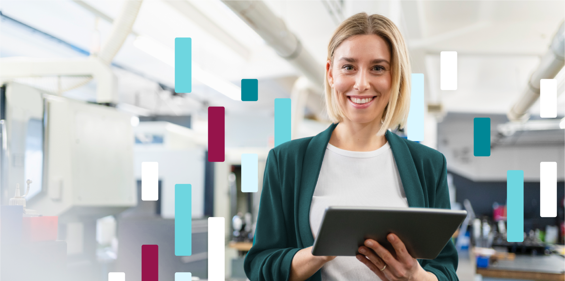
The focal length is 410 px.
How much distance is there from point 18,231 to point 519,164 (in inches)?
451

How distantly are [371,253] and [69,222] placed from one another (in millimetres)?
1422

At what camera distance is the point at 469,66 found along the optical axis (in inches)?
262

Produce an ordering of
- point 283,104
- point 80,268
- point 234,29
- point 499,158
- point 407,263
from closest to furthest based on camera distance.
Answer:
point 407,263 → point 80,268 → point 283,104 → point 234,29 → point 499,158

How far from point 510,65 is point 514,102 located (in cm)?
112

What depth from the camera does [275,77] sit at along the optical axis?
19.1ft

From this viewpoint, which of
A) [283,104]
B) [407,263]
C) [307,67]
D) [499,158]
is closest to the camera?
[407,263]

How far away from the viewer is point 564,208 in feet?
31.7

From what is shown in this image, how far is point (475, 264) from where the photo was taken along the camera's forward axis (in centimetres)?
377

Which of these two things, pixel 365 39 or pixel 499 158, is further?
pixel 499 158

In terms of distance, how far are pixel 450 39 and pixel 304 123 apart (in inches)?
156

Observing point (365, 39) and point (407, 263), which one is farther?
point (365, 39)

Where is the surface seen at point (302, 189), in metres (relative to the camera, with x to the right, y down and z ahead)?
(0.05, 0.12, 1.03)

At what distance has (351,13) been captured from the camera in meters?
3.01

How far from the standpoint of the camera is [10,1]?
408 cm

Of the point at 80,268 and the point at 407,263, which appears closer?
the point at 407,263

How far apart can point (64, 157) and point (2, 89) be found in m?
0.35

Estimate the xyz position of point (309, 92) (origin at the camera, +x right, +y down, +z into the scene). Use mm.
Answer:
(352, -636, 5418)

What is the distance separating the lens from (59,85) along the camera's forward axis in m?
1.95

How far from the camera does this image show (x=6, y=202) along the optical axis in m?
1.38

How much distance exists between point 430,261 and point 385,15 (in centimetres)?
232

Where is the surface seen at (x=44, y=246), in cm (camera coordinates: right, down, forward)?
(-78, 34, 134)

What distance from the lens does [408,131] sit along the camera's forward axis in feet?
7.09
